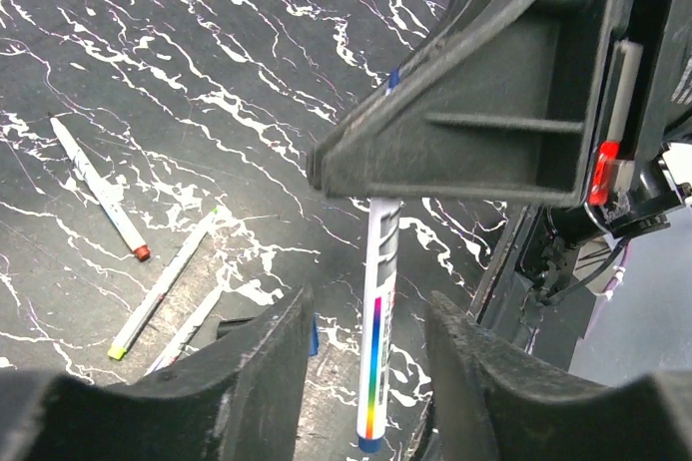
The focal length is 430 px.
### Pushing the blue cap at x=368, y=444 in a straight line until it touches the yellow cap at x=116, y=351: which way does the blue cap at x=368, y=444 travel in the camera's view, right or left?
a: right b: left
b: left

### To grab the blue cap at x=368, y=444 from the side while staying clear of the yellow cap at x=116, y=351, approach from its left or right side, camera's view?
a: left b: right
b: right

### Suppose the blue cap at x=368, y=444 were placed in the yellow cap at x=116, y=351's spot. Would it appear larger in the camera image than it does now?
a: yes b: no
b: no

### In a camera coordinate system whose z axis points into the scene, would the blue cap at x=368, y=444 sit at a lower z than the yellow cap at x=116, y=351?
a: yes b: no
a: yes

